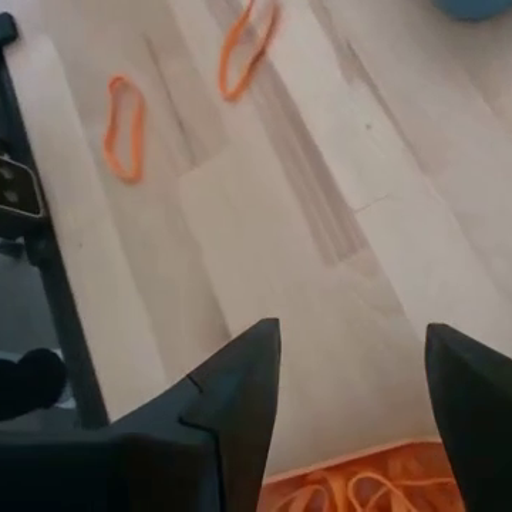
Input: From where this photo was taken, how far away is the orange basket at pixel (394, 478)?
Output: approximately 0.207 m
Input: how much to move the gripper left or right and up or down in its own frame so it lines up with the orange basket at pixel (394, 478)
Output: right by 0.026 m and down by 0.109 m
